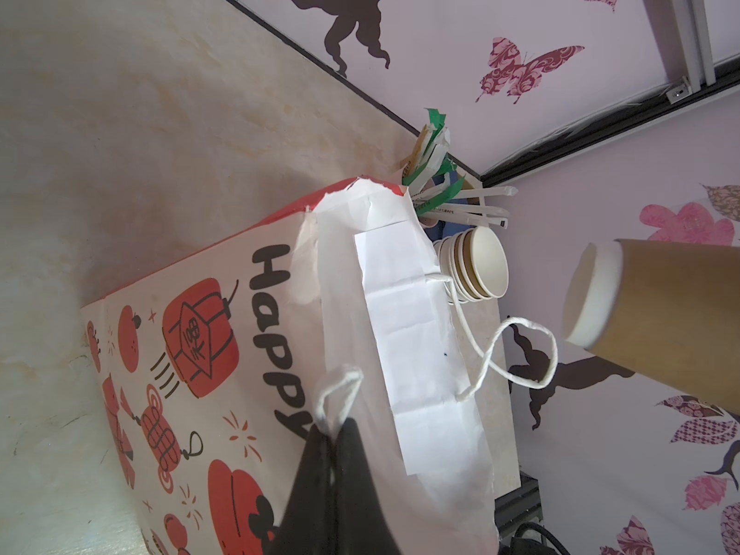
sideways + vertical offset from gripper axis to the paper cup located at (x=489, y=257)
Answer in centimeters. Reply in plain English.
The sideways and vertical offset from the gripper's axis to the paper cup located at (x=489, y=257) is 20.4 cm right and 8.0 cm down.
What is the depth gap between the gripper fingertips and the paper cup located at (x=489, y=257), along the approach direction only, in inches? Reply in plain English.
Counting only the direction the gripper points, the paper cup located at (x=489, y=257) is ahead of the jaw tips by 11.5 in.
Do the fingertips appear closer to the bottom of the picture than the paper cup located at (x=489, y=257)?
Yes.
